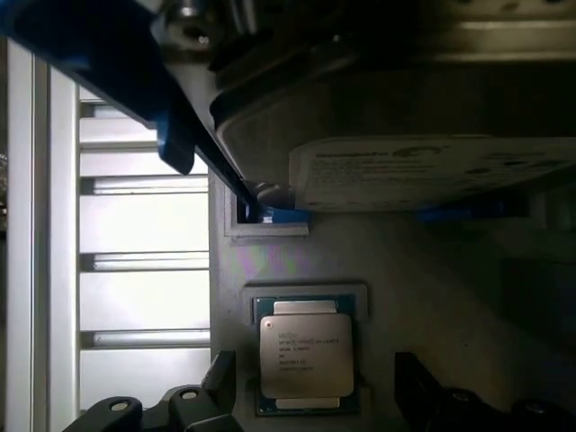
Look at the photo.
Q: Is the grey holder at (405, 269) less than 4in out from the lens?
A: No.
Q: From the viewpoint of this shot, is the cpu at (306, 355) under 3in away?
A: No.
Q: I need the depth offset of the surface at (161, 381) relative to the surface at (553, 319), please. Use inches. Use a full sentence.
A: Depth-wise, the surface at (161, 381) exceeds the surface at (553, 319) by 1.5in.
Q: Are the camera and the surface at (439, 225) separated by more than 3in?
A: Yes.
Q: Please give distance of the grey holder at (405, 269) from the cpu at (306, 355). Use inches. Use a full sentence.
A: The vector from the grey holder at (405, 269) to the cpu at (306, 355) has a length of 2.4in.
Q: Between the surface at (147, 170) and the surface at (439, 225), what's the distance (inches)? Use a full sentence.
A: The straight-line distance between the surface at (147, 170) and the surface at (439, 225) is 5.8in.
